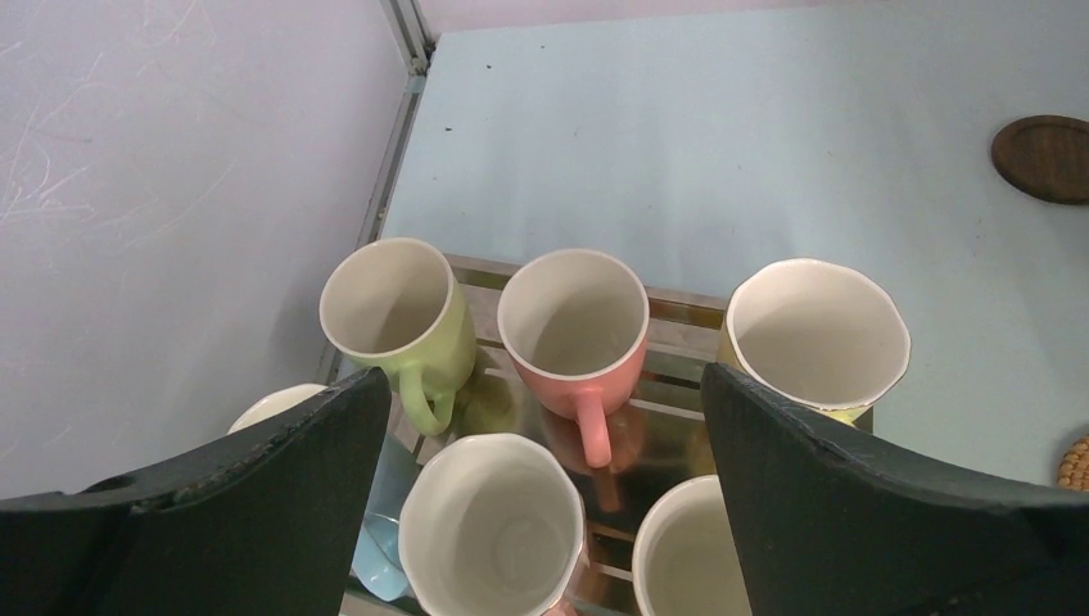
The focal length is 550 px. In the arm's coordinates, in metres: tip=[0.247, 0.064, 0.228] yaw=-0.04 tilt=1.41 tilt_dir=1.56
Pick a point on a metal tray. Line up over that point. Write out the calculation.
Metal tray: at (655, 429)
Where the gripper would land: (601, 523)
Error right in the image ≈ 0.038 m
Error up in the image ≈ 0.058 m
Image right, in the arm's axes = (cos(yaw), sin(yaw)) = (cos(-0.04), sin(-0.04)) = (0.999, -0.040)
Image up, in the arm's axes = (-sin(yaw), cos(yaw)) = (0.040, 0.999)
Move = error right * image right + error up * image up = 0.038 * (0.999, -0.040) + 0.058 * (0.040, 0.999) = (0.040, 0.056) m
Target = tip + move = (0.247, 0.064) + (0.040, 0.056) = (0.287, 0.120) m
Distance to move = sqrt(0.040^2 + 0.056^2) = 0.069 m
Lined up before moving (within 0.02 m)? 0.069 >= 0.02, so no
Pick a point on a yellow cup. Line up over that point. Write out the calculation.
Yellow cup: at (814, 330)
Where the gripper would land: (601, 523)
Error right in the image ≈ 0.128 m
Error up in the image ≈ 0.086 m
Image right, in the arm's axes = (cos(yaw), sin(yaw)) = (cos(-0.04), sin(-0.04)) = (0.999, -0.040)
Image up, in the arm's axes = (-sin(yaw), cos(yaw)) = (0.040, 0.999)
Move = error right * image right + error up * image up = 0.128 * (0.999, -0.040) + 0.086 * (0.040, 0.999) = (0.131, 0.081) m
Target = tip + move = (0.247, 0.064) + (0.131, 0.081) = (0.378, 0.145) m
Distance to move = sqrt(0.131^2 + 0.081^2) = 0.154 m
Lined up before moving (within 0.02 m)? 0.154 >= 0.02, so no
